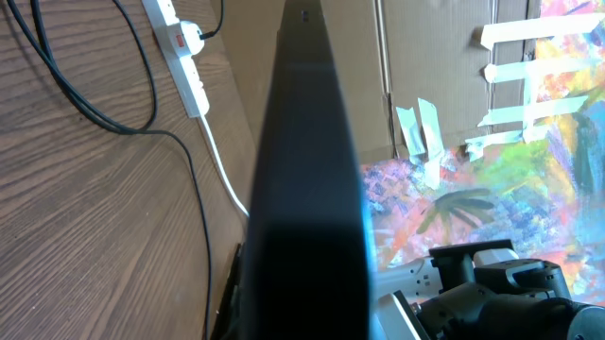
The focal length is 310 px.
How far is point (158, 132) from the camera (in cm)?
42.7
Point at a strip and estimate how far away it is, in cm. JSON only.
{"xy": [553, 108], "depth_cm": 96.0}
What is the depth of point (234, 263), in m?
0.621
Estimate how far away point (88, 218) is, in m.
0.283
